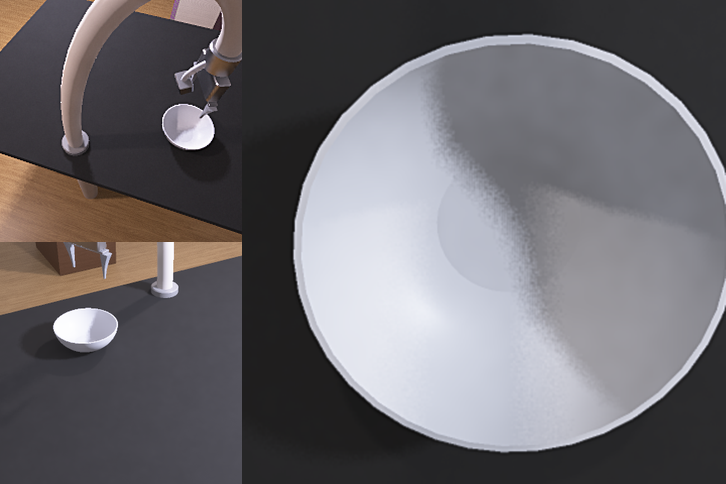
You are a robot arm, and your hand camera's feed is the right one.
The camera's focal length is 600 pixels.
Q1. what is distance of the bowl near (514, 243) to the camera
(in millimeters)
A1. Approx. 296 mm

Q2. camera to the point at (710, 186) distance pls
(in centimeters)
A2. Approx. 23.7 cm

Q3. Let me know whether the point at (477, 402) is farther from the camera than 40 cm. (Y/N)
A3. N

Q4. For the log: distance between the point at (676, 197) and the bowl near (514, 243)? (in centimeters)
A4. Approx. 8.0 cm

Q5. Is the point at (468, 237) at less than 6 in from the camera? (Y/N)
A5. N

